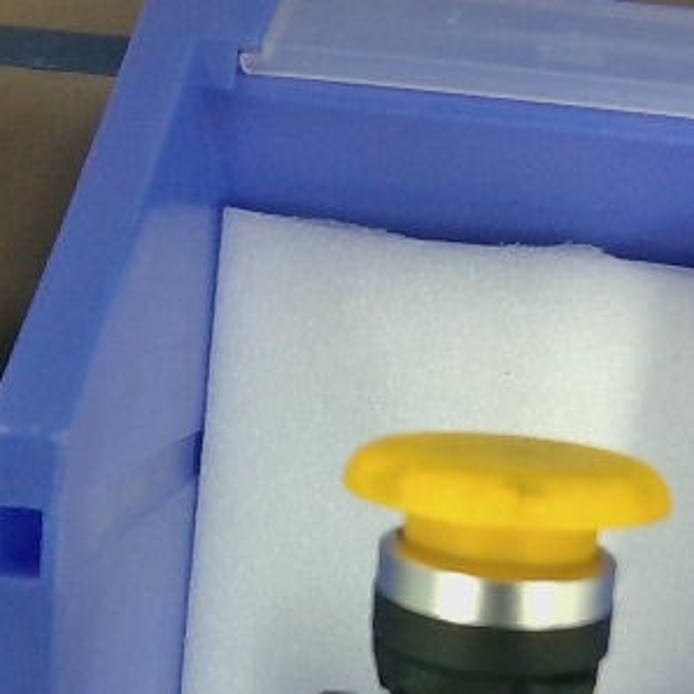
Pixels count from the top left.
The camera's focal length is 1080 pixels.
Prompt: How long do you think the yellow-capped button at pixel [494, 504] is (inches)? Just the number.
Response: 1.5

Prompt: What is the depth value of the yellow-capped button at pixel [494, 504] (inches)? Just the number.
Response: 5.3

